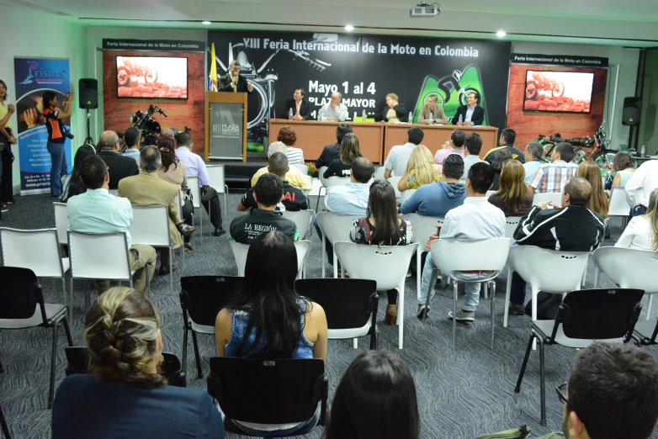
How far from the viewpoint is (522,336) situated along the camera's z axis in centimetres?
457

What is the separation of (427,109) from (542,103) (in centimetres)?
341

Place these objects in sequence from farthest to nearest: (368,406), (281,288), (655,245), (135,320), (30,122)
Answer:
1. (30,122)
2. (655,245)
3. (281,288)
4. (135,320)
5. (368,406)

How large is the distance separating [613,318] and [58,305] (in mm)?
3158

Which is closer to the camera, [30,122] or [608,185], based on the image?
[608,185]

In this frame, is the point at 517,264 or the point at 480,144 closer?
the point at 517,264

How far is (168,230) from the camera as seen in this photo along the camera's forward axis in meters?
5.00

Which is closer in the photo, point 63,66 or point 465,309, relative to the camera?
point 465,309

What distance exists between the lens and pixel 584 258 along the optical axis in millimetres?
3980

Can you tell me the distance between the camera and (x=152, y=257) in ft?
16.1

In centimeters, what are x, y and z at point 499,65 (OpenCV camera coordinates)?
(361, -328, 1306)

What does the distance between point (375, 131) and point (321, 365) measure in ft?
29.8

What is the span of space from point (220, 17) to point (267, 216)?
8.44m

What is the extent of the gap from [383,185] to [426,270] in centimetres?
107

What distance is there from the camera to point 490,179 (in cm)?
431

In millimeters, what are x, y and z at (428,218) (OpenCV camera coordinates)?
(800, -10, 4941)

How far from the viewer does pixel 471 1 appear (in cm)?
1012

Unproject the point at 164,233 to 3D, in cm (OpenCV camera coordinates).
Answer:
(-134, 11, 503)

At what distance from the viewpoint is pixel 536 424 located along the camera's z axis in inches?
132

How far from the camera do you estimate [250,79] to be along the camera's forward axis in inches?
502

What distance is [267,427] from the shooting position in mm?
2422

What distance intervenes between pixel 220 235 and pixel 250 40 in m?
6.54

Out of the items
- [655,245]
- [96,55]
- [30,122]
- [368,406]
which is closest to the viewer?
[368,406]
